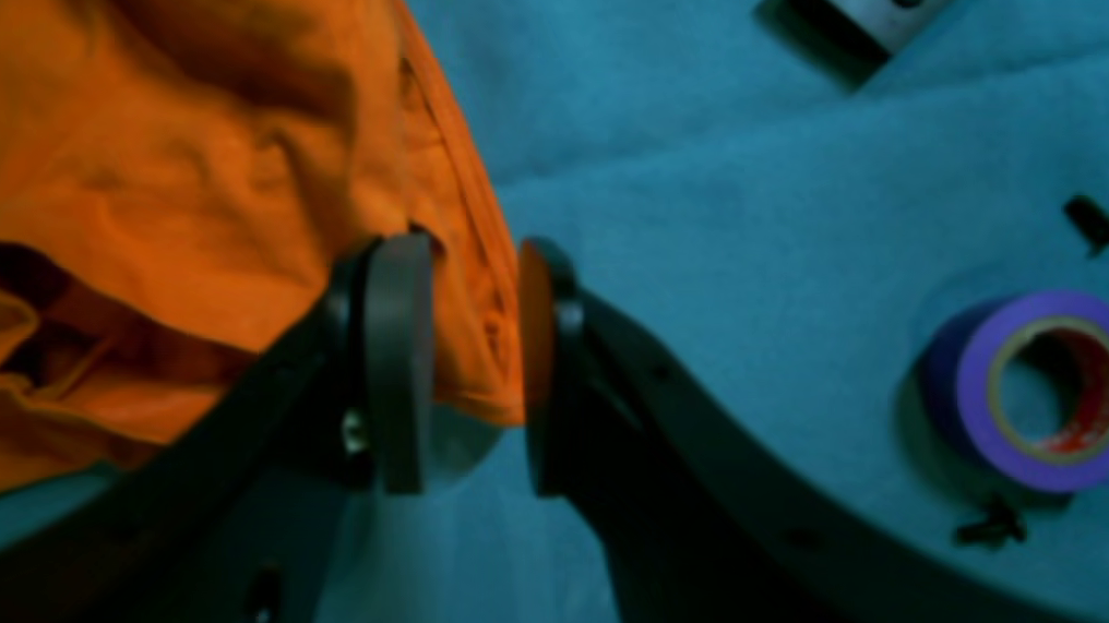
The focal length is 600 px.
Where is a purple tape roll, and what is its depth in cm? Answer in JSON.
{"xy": [1062, 462], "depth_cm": 15.2}
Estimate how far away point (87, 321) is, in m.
0.18
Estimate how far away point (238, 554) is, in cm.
6.4
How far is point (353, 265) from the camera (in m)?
0.09
